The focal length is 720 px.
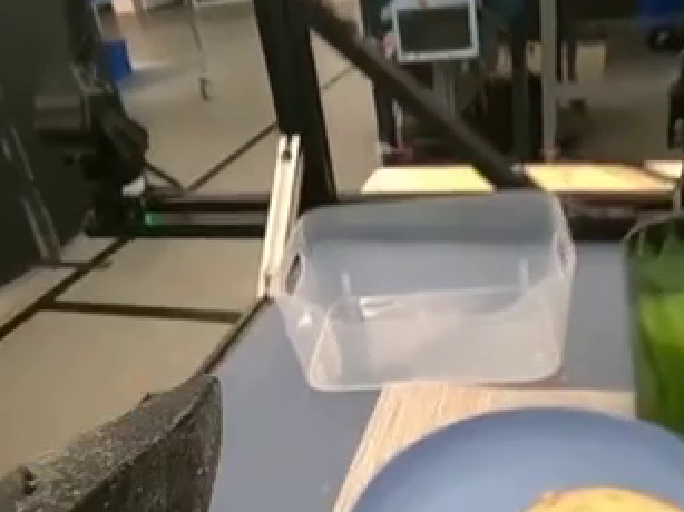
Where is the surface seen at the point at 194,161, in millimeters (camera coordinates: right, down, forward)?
(-622, -402, 3139)

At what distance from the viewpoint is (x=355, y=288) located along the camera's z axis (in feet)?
1.916

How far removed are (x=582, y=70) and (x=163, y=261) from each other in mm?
1802

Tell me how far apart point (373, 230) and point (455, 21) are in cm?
182.3

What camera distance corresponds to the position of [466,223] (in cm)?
58.3

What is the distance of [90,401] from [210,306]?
1.741 ft

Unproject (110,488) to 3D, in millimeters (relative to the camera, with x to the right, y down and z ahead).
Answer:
(-23, 23, 73)

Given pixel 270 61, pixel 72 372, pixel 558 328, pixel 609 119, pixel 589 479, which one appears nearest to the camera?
pixel 589 479

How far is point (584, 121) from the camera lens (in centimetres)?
281.0

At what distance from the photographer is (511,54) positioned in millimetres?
2745

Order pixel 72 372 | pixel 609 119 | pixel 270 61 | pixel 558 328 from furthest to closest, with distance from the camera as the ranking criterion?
pixel 609 119 > pixel 72 372 > pixel 270 61 > pixel 558 328

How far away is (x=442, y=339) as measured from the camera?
1.466 feet

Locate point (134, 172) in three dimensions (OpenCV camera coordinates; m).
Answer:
(-0.214, -0.086, 0.767)

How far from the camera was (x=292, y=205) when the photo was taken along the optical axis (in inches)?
23.96

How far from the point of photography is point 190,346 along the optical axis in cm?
224.0

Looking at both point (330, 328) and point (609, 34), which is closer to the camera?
point (330, 328)

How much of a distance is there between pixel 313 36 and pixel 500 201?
215 millimetres

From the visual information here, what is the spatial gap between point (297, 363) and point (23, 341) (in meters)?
2.183

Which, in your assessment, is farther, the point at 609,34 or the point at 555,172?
the point at 609,34

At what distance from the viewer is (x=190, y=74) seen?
398.4 cm

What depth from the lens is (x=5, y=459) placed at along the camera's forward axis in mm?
1884

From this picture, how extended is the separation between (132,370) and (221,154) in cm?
126.8

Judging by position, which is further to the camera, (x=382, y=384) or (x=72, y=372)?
(x=72, y=372)
